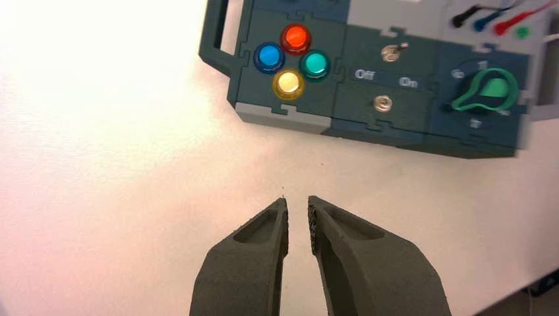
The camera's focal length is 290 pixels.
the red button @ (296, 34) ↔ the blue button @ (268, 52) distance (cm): 3.4
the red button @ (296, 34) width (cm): 3.0
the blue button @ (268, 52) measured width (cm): 3.1
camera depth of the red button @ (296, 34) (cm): 28.7
